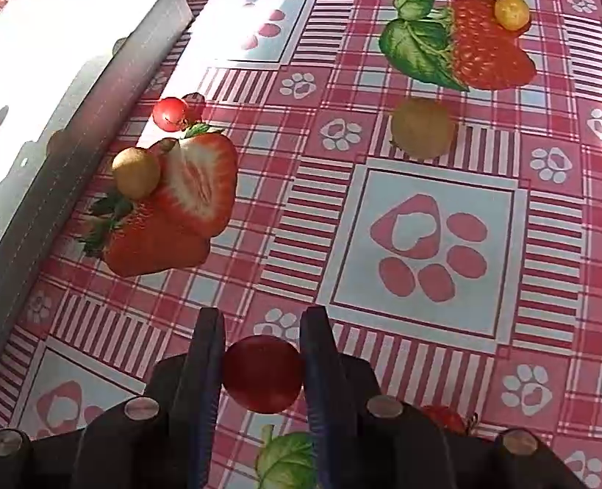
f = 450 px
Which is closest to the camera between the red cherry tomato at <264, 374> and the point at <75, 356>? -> The red cherry tomato at <264, 374>.
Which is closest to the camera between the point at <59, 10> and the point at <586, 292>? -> The point at <586, 292>.
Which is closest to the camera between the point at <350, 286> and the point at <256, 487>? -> The point at <256, 487>.
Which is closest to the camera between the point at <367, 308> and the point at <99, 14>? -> The point at <367, 308>.
